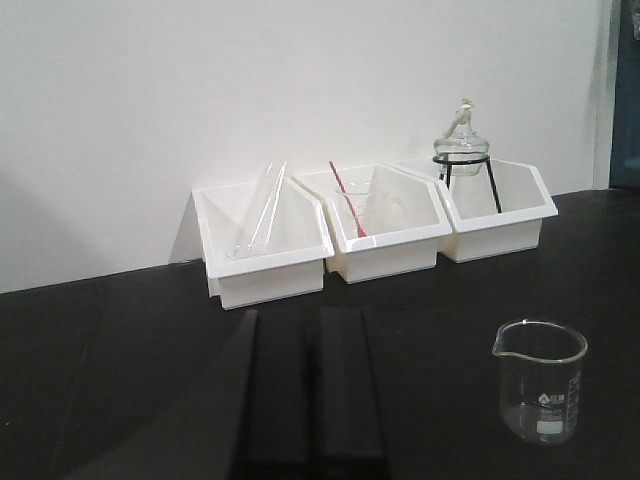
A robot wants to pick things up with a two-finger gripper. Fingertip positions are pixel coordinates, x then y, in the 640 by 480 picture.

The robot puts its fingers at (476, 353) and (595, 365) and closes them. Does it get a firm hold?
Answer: Yes

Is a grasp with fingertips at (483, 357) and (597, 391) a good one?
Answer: Yes

